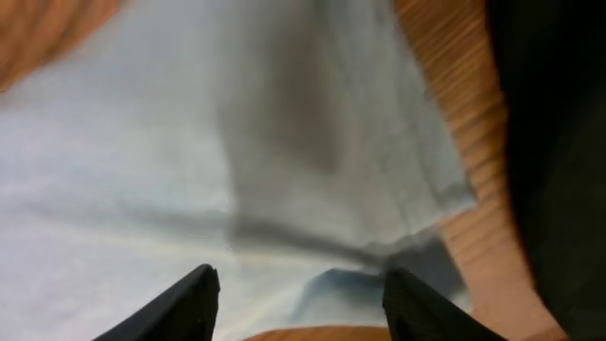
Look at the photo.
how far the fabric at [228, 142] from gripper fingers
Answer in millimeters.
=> approximately 71 mm
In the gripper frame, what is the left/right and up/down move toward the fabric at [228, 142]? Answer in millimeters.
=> 32 mm to the left / 25 mm up
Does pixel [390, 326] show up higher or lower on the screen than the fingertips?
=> lower
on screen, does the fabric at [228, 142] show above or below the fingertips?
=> above
